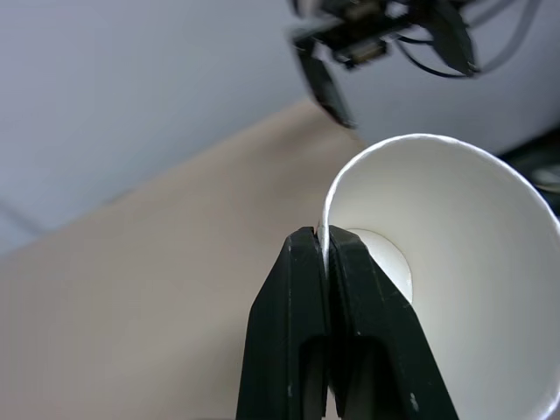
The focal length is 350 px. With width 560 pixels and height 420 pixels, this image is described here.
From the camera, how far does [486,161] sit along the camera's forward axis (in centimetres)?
9.5

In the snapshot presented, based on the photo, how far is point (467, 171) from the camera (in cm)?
9.9

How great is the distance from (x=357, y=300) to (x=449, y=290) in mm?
87

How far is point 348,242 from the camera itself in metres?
0.076

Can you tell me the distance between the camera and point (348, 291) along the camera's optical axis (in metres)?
0.065

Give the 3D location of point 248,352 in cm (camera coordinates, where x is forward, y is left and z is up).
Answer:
(6.1, 0.6, -2.5)

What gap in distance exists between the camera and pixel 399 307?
63 millimetres

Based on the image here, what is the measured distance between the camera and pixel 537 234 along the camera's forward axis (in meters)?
0.093

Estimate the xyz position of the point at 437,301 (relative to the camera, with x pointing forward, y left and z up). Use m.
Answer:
(0.138, -0.063, -0.036)

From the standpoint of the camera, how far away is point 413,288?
6.01 inches

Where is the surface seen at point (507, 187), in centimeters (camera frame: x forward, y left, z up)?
(9.6, -6.4, 0.7)

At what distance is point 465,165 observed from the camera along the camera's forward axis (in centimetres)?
9.8

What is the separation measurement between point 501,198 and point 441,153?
22 millimetres

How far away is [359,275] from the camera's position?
0.068 metres
